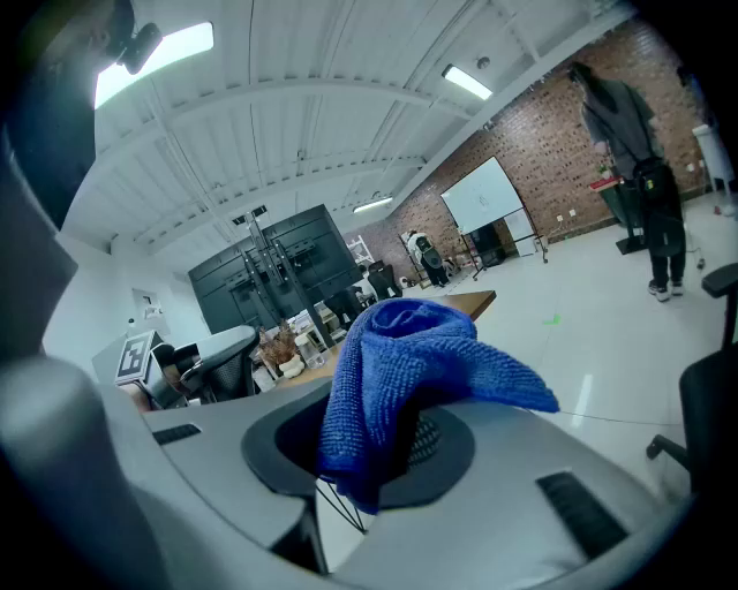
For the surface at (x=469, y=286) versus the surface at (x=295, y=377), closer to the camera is the surface at (x=295, y=377).
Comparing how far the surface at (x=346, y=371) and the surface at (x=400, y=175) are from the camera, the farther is the surface at (x=400, y=175).
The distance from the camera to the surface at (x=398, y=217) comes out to 15.4 feet.
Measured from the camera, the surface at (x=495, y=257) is 9.5 feet away.
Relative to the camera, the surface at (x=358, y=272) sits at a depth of 4.1 feet.
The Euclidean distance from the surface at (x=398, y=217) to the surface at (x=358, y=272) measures 13.4 feet.
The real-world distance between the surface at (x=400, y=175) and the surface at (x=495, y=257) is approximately 9.0 feet.
